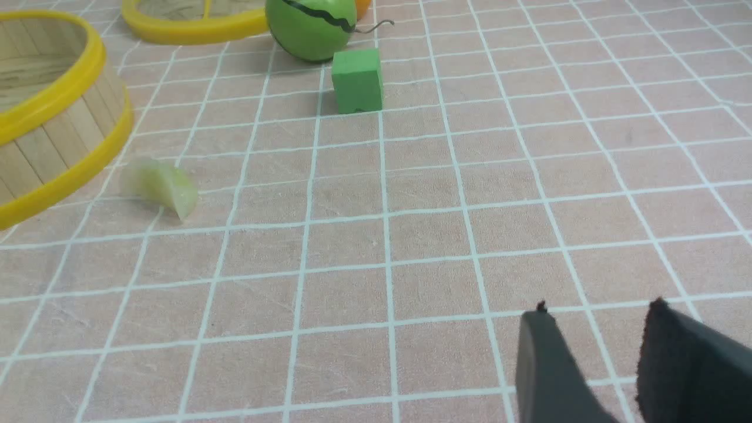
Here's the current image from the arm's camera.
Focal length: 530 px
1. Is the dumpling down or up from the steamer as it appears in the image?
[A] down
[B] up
A
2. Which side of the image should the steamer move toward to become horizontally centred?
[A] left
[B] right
B
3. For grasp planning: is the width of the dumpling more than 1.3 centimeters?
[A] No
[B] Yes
B
